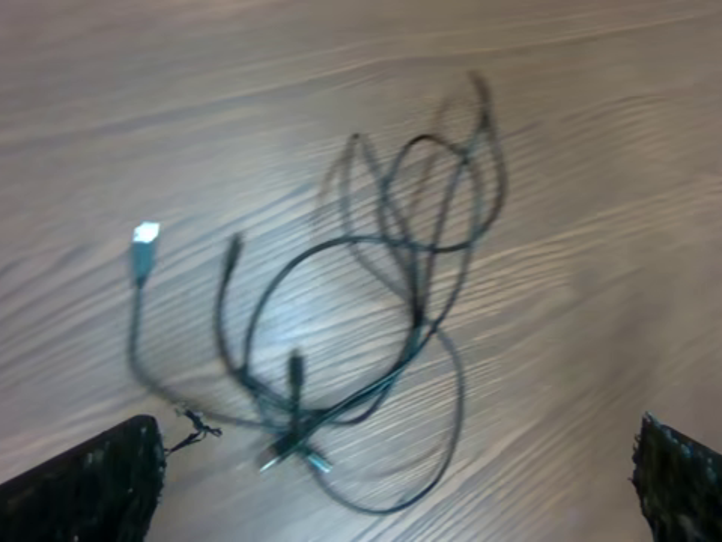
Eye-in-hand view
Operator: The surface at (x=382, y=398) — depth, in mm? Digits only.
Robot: 428
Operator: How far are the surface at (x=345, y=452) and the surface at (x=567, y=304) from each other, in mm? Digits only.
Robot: 268
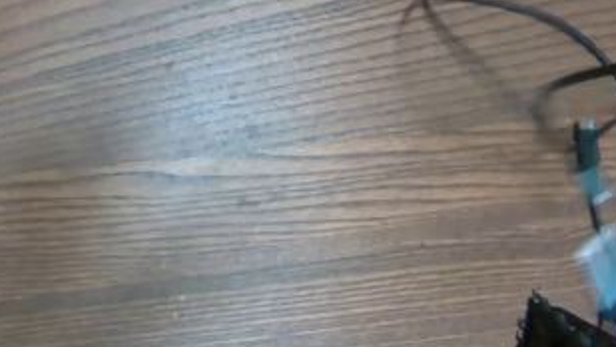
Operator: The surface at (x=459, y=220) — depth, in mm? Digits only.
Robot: 448
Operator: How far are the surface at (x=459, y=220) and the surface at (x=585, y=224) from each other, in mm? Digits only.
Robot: 90
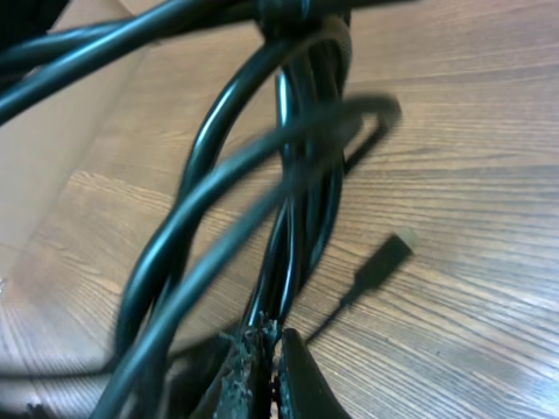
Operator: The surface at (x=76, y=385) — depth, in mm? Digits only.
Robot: 538
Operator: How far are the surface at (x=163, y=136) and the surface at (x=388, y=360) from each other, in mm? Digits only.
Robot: 582
